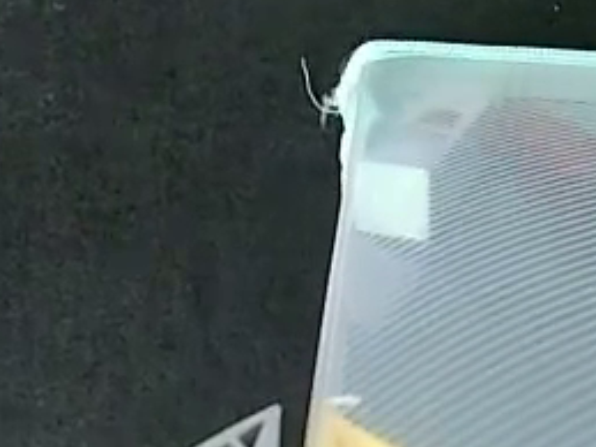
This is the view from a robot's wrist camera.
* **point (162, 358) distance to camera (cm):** 27.2
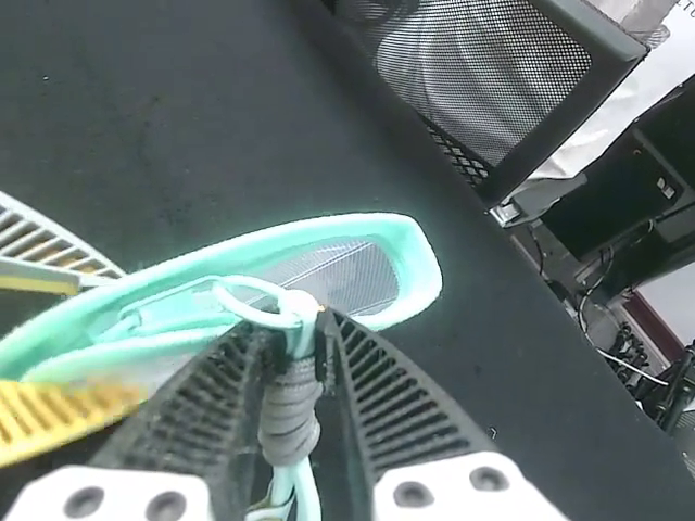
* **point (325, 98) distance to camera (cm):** 49.3
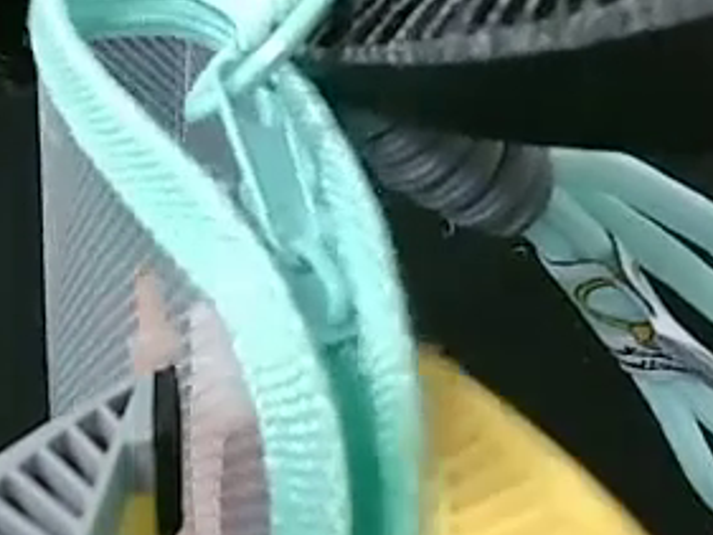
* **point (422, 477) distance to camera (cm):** 10.1
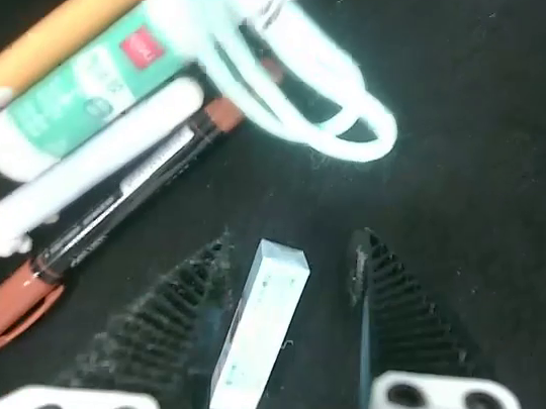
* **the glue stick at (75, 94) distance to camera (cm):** 12.5
